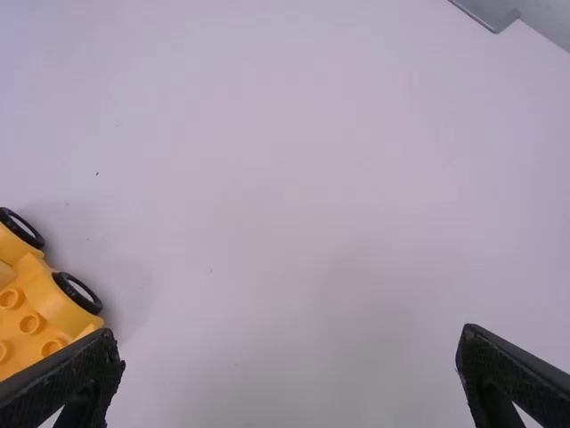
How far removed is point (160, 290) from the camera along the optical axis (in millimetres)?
182

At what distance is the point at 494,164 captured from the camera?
0.736 ft

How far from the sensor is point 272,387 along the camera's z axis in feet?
0.552

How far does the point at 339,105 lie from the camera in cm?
23.4

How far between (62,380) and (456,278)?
0.614ft

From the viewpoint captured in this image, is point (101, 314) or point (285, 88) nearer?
point (101, 314)

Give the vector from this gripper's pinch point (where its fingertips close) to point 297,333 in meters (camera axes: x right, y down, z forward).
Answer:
(0.005, 0.024, 0.083)

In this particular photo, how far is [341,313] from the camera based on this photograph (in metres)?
0.183

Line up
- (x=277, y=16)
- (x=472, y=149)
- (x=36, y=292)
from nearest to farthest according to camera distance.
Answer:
(x=36, y=292) < (x=472, y=149) < (x=277, y=16)

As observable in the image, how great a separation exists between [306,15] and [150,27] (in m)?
0.115

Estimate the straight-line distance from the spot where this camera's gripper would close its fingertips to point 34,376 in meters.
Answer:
0.057

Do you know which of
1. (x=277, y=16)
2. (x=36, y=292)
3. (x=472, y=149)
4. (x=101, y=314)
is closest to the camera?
(x=36, y=292)

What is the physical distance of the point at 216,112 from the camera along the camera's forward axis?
0.226 m

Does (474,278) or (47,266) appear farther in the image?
(474,278)

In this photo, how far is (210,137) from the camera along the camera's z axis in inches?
8.59

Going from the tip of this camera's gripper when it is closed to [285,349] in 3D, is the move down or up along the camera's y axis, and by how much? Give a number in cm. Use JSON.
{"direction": "down", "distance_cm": 3.1}

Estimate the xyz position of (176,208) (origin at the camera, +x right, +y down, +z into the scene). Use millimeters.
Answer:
(-62, -6, 199)

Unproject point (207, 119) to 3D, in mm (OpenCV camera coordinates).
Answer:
(-50, -63, 223)

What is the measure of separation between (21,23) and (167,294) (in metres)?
0.224

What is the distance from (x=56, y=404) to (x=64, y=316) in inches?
3.56

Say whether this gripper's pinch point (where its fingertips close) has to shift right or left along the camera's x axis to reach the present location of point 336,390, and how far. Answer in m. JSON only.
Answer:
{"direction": "right", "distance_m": 0.024}

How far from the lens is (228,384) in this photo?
6.59 inches

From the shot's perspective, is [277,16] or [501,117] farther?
[277,16]

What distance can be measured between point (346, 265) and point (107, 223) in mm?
135

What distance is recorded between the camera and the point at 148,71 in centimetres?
23.5

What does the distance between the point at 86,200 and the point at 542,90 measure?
1.037 feet

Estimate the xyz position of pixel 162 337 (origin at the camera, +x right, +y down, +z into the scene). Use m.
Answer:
(-0.062, 0.059, 0.174)
